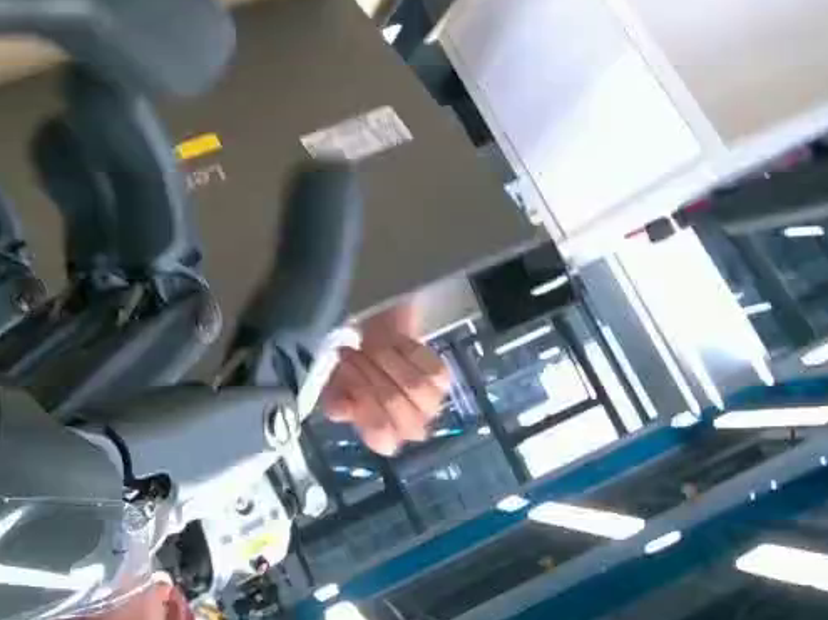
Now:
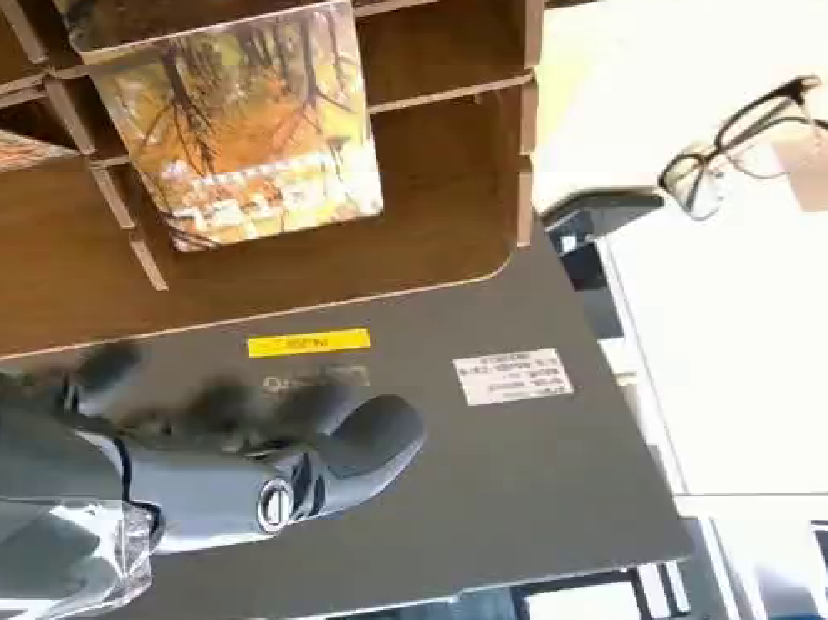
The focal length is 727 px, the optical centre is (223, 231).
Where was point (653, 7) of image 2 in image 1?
out of view
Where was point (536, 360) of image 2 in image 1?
[374, 119]
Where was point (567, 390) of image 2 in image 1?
[408, 137]
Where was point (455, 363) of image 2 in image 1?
[303, 140]
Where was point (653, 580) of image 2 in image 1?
[619, 394]
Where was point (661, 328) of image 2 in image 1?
[507, 93]
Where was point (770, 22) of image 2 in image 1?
out of view
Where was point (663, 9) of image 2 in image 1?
out of view
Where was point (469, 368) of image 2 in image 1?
[315, 141]
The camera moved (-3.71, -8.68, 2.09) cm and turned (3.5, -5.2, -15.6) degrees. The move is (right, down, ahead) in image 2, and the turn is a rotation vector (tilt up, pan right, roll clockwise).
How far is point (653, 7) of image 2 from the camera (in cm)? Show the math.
Match in image 1: out of view, so can't triangulate
Estimated depth ~ 32.9 cm
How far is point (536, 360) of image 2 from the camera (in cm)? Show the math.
Match in image 1: (374, 119)
Lens distortion: small
Without the rotation = (374, 119) rotated by (-3.5, 5.2, 15.6) degrees = (462, 216)
Disparity in y = 216 - 360 = -144 px
Pixels from centre = 216 - 231 = -15 px
Depth = (focal length * move down - pixels from centre * move ahead) / disparity = (727 * (-8.68) - (-15) * 2.09) / (-144) = (-6310.36 - (-31.35)) / (-144) = -6279.01 / (-144) = 43.6 cm
